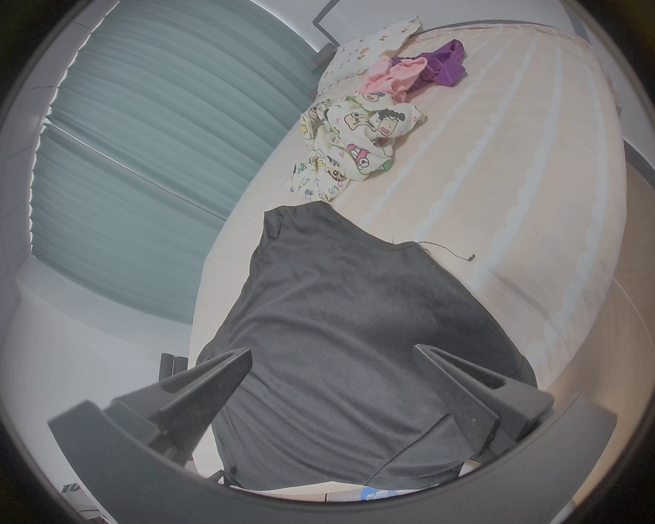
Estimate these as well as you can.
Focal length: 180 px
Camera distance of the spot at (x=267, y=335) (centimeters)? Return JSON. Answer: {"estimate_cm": 28.0}
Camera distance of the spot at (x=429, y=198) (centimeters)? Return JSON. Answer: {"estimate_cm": 18.1}
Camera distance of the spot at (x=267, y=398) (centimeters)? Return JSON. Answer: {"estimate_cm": 22.0}
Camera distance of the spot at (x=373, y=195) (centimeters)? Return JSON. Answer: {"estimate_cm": 24.6}
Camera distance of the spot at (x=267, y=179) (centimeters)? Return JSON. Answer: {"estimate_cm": 75.6}
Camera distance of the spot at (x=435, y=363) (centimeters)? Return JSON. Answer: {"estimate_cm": 6.7}
